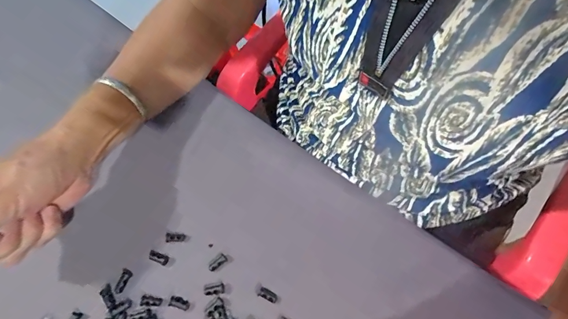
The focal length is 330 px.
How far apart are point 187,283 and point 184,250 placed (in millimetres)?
29

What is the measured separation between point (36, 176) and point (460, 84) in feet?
0.982

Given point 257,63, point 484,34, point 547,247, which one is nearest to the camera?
point 484,34

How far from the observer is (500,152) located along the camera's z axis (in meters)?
0.221

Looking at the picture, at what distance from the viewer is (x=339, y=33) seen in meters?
0.242

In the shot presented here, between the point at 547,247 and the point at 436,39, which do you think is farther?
the point at 547,247

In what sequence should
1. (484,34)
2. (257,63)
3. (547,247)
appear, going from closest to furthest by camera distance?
(484,34)
(547,247)
(257,63)

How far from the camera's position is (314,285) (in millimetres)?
291

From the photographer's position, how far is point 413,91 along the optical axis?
8.71 inches

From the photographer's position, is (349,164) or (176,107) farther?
(176,107)

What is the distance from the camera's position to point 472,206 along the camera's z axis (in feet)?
1.066

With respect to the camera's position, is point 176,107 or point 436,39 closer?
point 436,39

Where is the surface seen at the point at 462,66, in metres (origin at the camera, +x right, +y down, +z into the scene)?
(0.108, -0.056, 0.190)

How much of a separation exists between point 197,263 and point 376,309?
0.522 ft

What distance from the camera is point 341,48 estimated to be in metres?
0.248

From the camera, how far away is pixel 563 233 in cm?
31.3

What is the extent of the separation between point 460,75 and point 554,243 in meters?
0.241

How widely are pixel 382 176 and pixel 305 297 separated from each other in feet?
0.426

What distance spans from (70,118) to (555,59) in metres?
0.343

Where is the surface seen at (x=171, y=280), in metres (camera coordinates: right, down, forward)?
(-0.096, 0.105, 0.296)

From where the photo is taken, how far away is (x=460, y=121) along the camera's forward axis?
0.699 ft

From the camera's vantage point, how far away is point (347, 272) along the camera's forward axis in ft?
0.968

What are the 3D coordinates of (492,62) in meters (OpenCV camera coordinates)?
(0.119, -0.056, 0.179)
